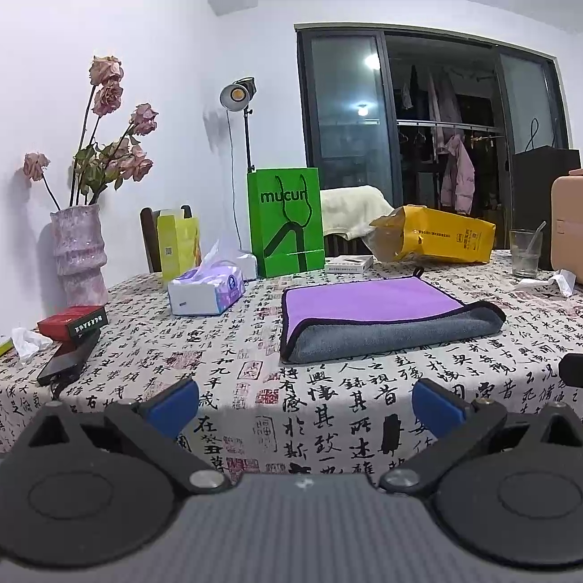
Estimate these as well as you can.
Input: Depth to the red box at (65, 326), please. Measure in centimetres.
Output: 45.6
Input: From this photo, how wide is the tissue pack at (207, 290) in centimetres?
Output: 8.7
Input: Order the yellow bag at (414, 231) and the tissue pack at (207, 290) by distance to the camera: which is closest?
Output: tissue pack
